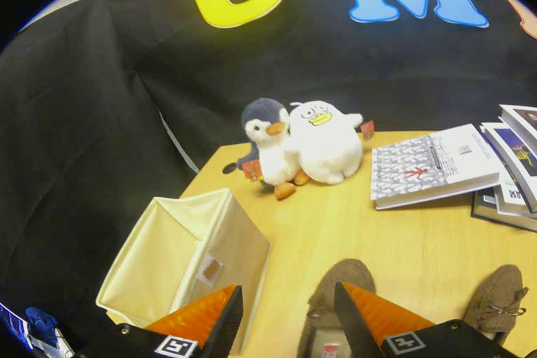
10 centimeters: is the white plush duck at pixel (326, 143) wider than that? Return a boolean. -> True
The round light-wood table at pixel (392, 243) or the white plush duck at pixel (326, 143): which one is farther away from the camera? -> The white plush duck
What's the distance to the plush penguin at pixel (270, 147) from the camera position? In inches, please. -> 18.1 inches
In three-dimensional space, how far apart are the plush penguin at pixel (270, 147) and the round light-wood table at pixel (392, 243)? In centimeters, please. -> 31.6 centimeters
